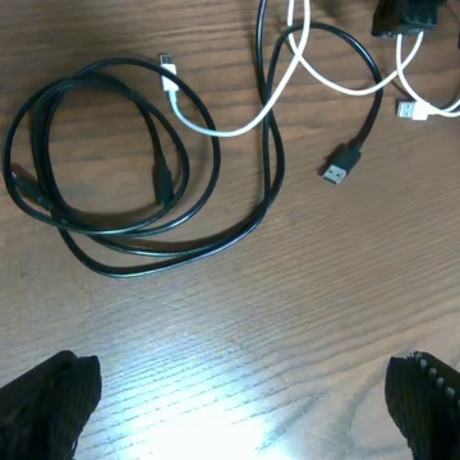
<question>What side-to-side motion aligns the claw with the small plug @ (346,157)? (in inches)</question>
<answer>2.9in to the right.</answer>
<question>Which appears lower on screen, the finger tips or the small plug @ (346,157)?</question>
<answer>The finger tips.</answer>
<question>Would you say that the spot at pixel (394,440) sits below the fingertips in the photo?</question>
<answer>Yes.</answer>
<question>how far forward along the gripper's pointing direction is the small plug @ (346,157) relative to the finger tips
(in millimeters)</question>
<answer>Roughly 227mm.</answer>
